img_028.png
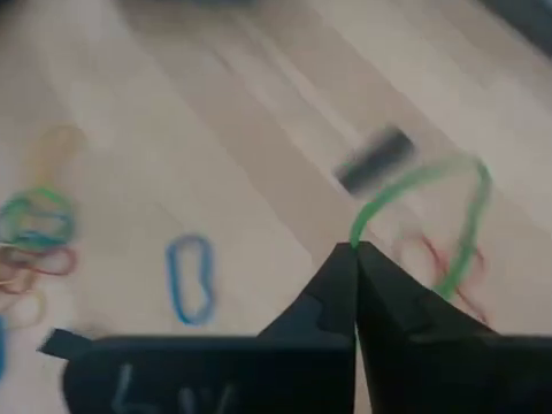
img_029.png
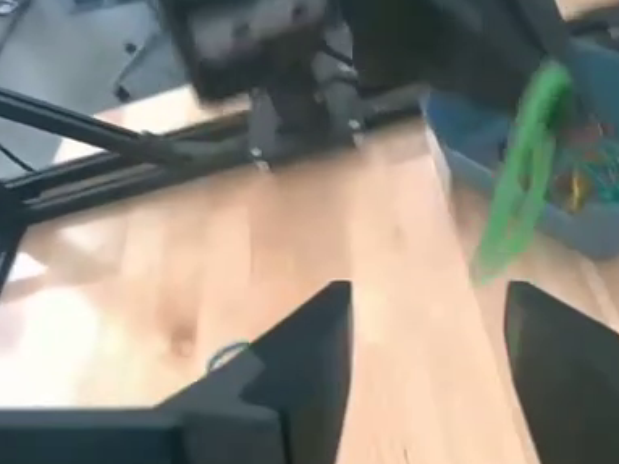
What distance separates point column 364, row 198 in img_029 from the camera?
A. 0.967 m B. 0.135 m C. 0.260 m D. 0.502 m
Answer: D
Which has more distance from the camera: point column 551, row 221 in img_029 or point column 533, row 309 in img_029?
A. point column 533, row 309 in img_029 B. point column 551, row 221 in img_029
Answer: B
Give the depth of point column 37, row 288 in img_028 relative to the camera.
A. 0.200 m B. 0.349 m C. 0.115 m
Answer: B
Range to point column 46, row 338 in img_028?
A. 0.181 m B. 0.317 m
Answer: B
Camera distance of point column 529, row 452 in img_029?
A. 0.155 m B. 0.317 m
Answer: B
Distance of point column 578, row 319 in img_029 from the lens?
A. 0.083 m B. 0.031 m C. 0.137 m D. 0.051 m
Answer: A
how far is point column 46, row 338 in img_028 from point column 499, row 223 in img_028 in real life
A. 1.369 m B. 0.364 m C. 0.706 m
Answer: B
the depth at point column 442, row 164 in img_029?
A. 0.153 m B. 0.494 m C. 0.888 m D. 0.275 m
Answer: B
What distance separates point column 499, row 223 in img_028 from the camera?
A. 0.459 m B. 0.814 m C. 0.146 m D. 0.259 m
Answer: D
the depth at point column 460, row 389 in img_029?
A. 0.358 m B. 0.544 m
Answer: A
